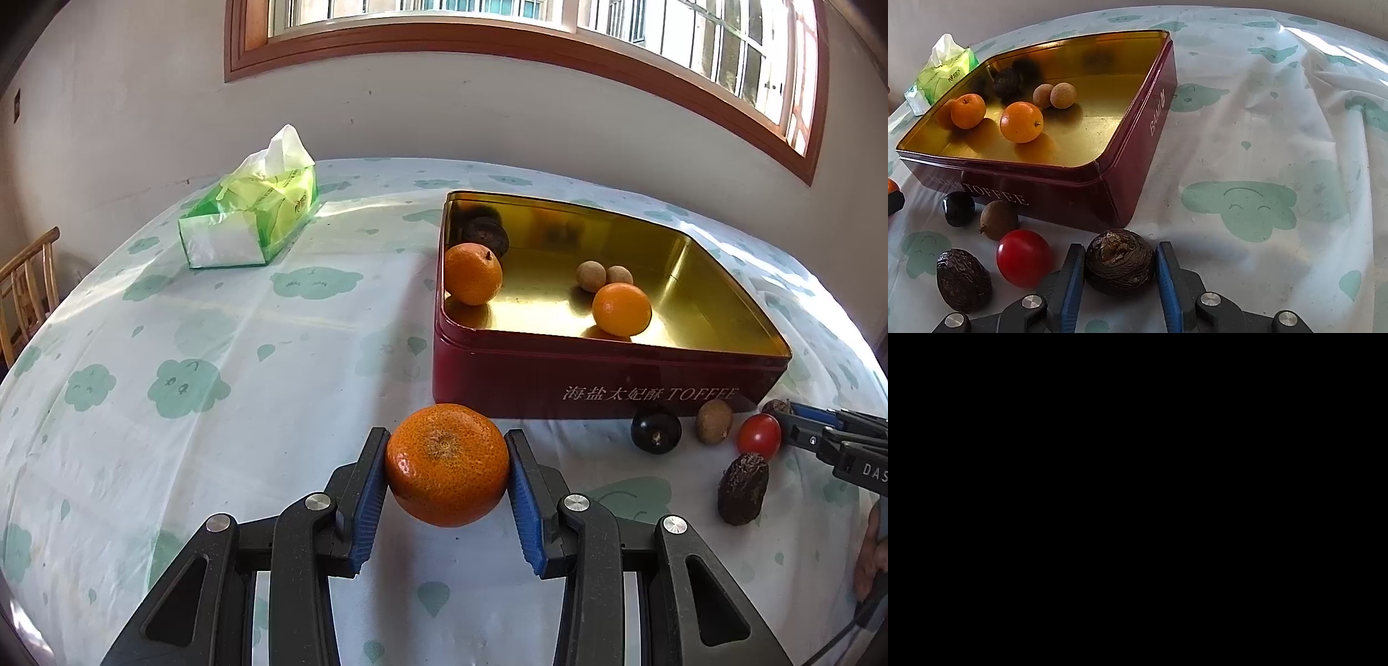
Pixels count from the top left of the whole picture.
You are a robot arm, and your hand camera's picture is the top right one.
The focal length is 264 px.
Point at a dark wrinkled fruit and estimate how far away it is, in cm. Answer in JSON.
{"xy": [1120, 267], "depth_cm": 10.9}
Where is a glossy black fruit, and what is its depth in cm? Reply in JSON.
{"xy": [959, 207], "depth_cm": 16.0}
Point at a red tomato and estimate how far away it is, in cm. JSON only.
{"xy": [1023, 256], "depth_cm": 11.7}
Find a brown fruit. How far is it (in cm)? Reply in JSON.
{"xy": [998, 221], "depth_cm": 14.3}
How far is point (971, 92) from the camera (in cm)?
27.0
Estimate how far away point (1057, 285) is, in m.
0.089
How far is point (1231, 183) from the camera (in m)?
0.146
